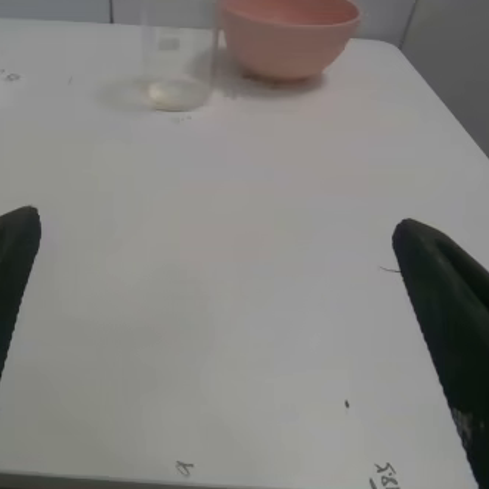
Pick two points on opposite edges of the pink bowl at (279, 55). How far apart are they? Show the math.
Physical size ≈ 12.5 cm
Edges: (226, 33), (352, 33)
Size in pixels = 352 − 226 = 126 px
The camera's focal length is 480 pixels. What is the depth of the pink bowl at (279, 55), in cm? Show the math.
Distance = focal length × physical size ÷ size in pixels = 480 × 12.5 ÷ 126 = 47.6 cm
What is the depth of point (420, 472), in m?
0.216
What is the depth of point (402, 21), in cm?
63.7
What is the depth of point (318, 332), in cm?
27.3
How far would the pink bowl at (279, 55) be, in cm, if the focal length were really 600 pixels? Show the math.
Distance = focal length × physical size ÷ size in pixels = 600 × 12.5 ÷ 126 = 59.5 cm
